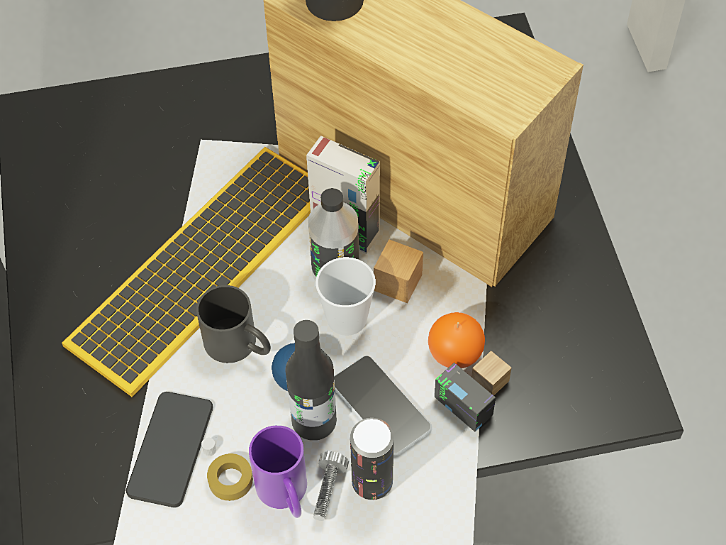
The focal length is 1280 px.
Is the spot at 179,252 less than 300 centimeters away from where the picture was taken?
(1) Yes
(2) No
1
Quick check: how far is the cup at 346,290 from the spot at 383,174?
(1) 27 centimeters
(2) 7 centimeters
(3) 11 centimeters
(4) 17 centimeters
4
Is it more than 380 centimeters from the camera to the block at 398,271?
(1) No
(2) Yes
1
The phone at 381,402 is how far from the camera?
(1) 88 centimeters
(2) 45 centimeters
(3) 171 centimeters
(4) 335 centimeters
3
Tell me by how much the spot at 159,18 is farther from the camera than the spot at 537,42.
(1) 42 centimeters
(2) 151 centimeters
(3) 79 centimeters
2
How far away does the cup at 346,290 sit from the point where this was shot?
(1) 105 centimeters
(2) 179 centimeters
2
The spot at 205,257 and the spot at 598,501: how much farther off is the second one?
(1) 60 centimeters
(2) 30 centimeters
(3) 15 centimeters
1
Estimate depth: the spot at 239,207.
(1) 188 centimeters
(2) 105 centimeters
1
